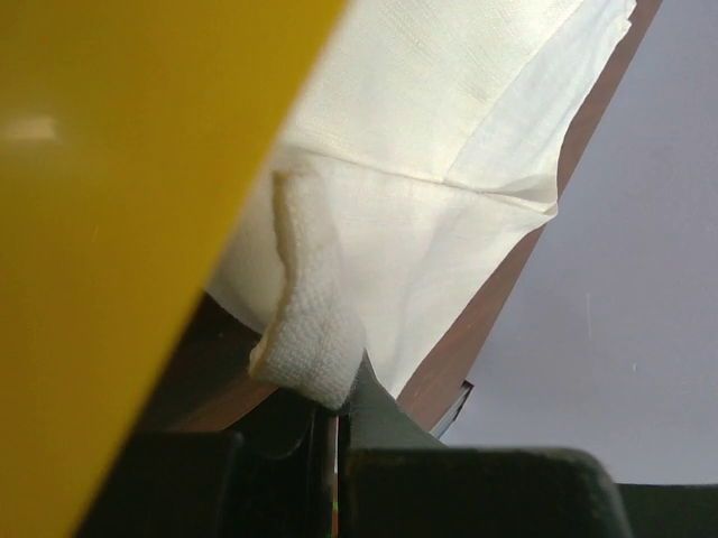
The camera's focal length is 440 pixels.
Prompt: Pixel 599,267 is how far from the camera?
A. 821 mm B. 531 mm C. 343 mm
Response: B. 531 mm

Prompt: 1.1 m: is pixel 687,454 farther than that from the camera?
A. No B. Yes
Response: A. No

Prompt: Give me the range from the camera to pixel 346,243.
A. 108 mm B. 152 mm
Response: B. 152 mm

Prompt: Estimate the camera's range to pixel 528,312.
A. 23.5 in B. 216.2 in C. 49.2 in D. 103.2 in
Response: A. 23.5 in

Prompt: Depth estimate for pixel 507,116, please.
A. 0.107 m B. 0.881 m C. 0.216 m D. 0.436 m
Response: C. 0.216 m

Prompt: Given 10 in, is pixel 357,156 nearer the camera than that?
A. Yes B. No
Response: A. Yes

